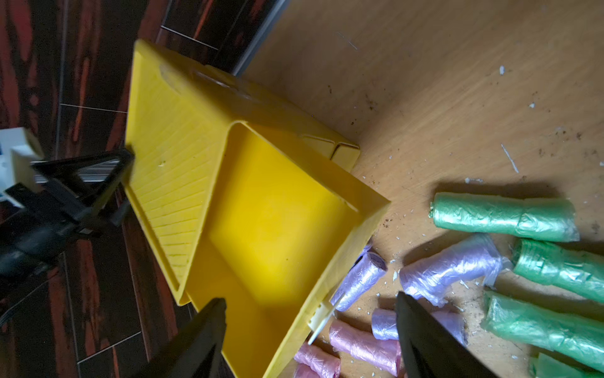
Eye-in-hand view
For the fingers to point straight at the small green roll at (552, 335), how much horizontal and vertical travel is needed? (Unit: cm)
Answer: right: 22.6 cm, down: 11.2 cm
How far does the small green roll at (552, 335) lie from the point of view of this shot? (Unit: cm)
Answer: 19.4 cm
